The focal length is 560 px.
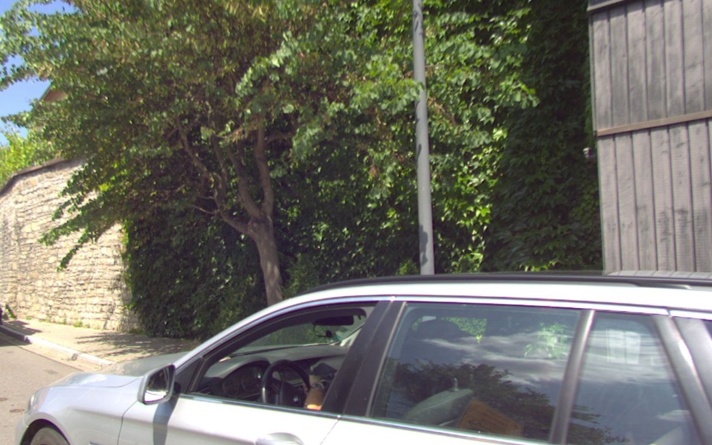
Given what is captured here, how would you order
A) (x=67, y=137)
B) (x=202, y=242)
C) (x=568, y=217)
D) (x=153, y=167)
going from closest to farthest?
(x=568, y=217)
(x=67, y=137)
(x=153, y=167)
(x=202, y=242)

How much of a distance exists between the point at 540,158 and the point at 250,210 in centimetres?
445

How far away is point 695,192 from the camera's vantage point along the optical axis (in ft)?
15.0

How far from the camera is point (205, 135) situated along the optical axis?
17.4 ft

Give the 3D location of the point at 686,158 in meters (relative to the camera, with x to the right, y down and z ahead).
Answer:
(2.53, -0.47, 4.67)

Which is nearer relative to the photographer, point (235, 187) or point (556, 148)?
point (556, 148)

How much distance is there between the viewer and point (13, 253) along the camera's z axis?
573 inches

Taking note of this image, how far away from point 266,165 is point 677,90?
4.92 m

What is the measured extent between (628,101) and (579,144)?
190cm

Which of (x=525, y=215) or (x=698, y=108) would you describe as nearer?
(x=698, y=108)

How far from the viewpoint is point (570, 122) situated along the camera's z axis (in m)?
7.04

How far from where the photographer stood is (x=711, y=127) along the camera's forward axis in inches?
179

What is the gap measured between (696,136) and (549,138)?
251cm

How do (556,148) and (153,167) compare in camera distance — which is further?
(153,167)

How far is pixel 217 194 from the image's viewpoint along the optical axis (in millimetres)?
8478

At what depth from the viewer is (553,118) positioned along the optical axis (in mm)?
7109

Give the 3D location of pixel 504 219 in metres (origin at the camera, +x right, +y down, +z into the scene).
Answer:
(1.89, -0.02, 7.47)

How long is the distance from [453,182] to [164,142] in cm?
449

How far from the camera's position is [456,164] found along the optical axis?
7.82m

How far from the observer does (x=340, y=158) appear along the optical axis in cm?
885

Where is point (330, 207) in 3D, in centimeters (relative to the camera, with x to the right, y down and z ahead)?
(-42, -23, 892)

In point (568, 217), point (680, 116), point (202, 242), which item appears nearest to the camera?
point (680, 116)

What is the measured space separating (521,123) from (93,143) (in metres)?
5.87
